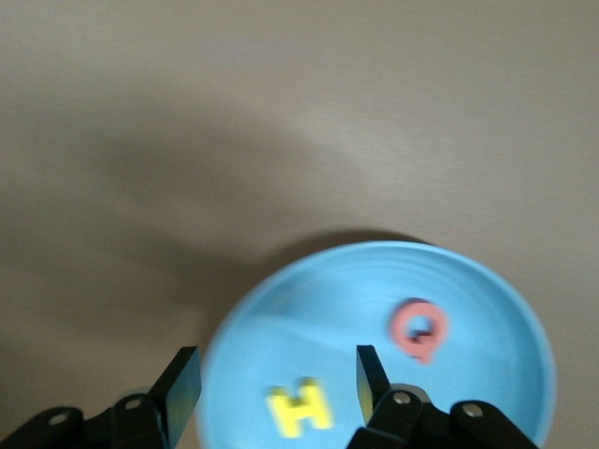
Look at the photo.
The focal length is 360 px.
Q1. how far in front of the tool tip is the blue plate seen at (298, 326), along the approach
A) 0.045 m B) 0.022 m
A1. A)

